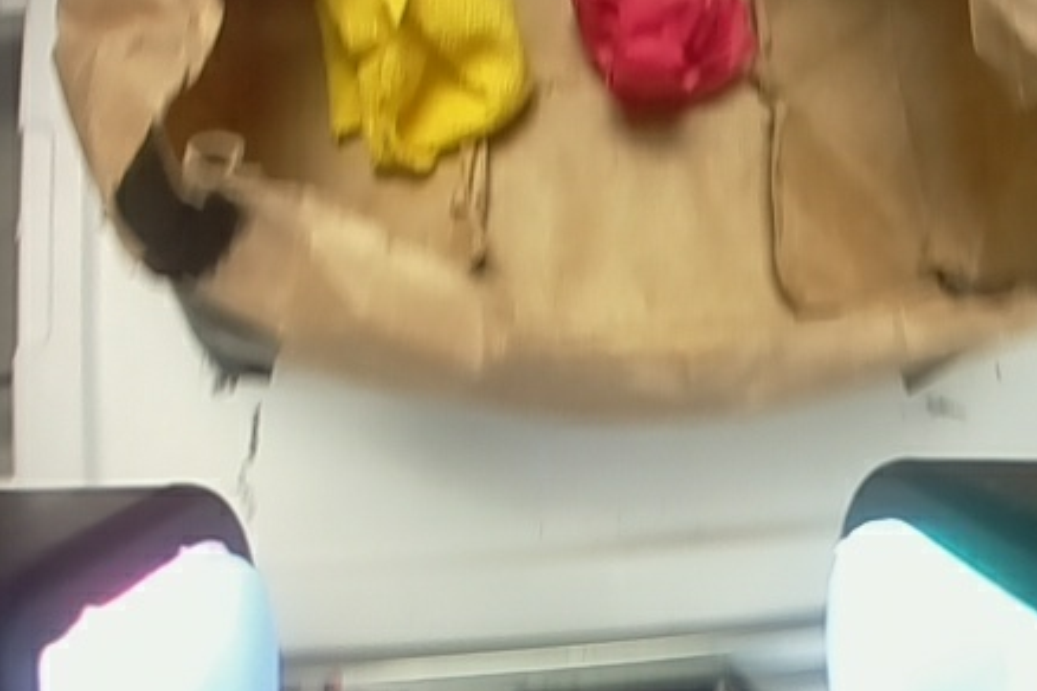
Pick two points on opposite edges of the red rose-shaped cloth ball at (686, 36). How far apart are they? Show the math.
Physical size ≈ 5.9 cm
Edges: (581, 36), (754, 36)
Size in pixels = 754 - 581 = 173 px
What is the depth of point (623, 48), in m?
0.239
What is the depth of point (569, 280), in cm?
26.8
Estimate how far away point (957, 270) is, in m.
0.254
